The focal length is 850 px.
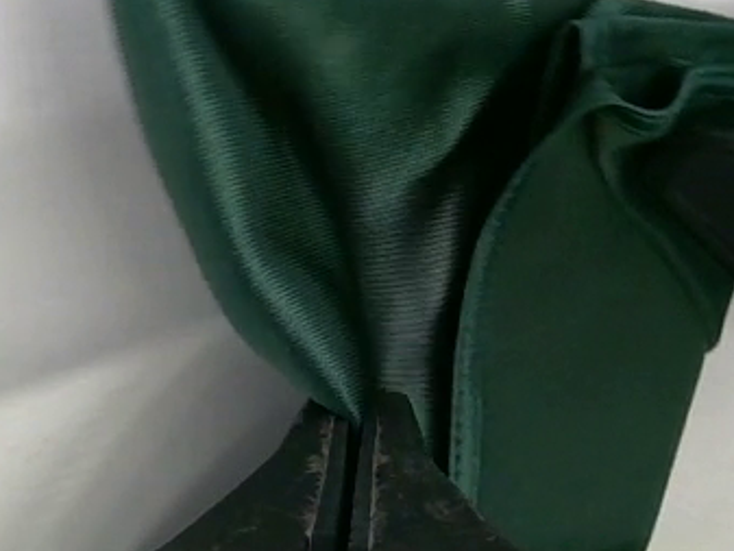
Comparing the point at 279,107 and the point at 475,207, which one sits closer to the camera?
the point at 279,107

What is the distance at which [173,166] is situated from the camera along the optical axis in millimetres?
147

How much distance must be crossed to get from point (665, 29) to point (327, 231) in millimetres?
85

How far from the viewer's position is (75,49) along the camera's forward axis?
147mm

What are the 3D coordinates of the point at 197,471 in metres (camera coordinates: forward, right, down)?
(0.184, -0.037, 0.043)

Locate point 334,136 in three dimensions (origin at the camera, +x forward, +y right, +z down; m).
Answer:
(0.155, -0.006, -0.025)

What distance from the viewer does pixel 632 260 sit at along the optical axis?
19.5 cm

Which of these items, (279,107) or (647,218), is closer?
(279,107)

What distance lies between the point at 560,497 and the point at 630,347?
0.139 feet

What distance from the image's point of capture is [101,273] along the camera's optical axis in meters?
0.162

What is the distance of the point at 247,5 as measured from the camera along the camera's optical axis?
14.3cm

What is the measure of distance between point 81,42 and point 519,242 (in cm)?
9.3

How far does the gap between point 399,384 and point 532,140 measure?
57mm

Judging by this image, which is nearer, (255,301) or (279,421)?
(255,301)

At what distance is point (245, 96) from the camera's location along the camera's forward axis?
0.146m

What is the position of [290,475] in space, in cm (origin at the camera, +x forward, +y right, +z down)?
(9.9, -0.9, 2.3)

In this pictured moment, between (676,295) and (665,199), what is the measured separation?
0.102 feet

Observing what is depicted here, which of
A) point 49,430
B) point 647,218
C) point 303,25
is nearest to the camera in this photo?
point 303,25

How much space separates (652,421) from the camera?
217 mm

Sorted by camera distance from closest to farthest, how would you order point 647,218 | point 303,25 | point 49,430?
1. point 303,25
2. point 49,430
3. point 647,218

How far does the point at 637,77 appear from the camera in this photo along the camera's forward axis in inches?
7.07

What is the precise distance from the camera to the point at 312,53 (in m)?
0.150

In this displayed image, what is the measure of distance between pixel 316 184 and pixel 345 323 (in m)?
0.026
